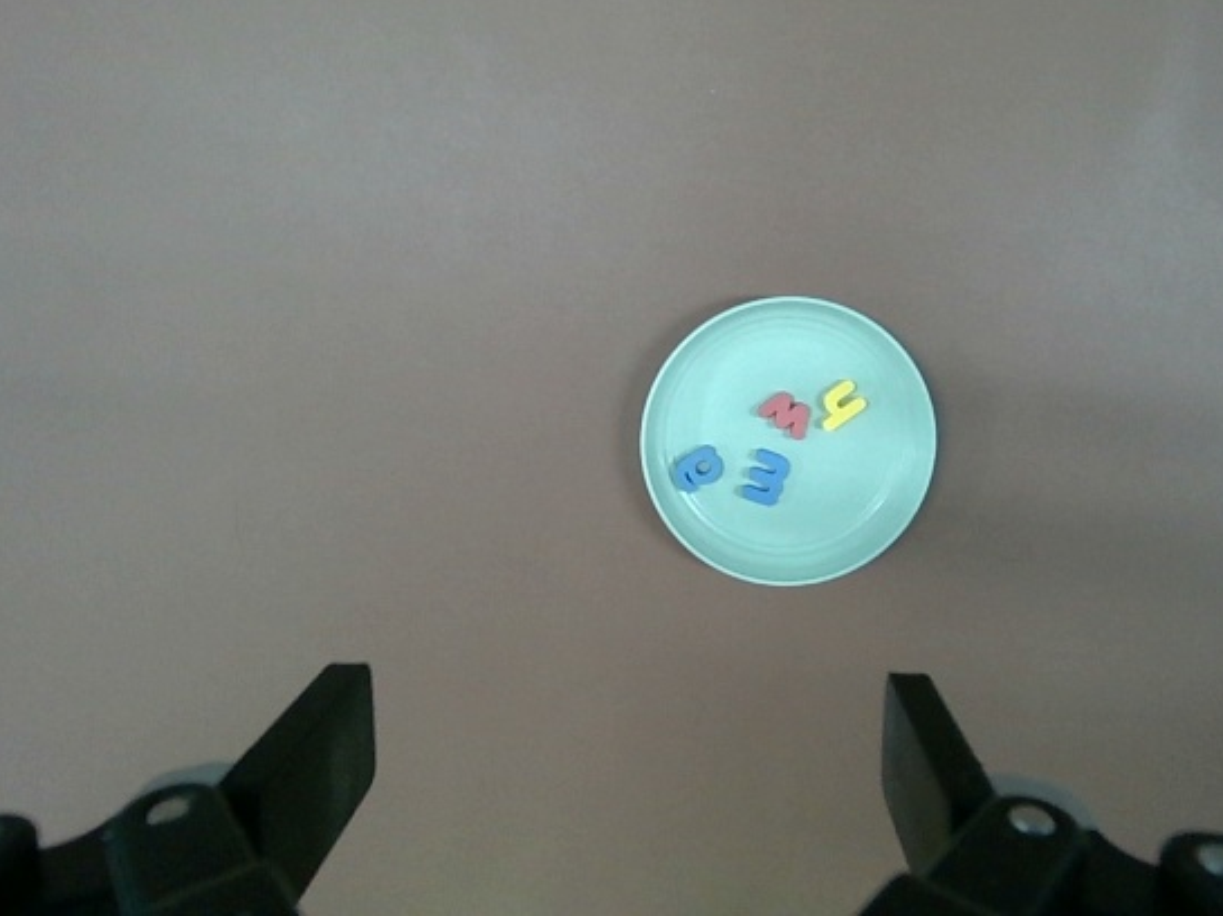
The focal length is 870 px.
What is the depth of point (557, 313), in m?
0.604
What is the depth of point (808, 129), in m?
0.584
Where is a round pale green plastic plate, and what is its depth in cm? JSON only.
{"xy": [853, 488], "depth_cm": 61.0}
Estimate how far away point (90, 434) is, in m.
0.621
